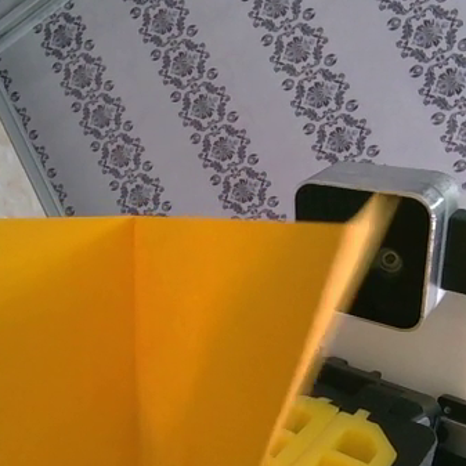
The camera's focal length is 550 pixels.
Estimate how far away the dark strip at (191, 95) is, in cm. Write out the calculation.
Physical size ≈ 6.0 cm
Opposite edges: (175, 103), (219, 82)
Size in the image = √((219 - 175)² + (103 - 82)²) = 49 px
Distance = focal length · physical size / size in the image = 550 · 6.0 / 49 = 67.3 cm
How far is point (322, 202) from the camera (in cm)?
15.1
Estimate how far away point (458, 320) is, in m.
0.155
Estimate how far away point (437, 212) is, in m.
0.136
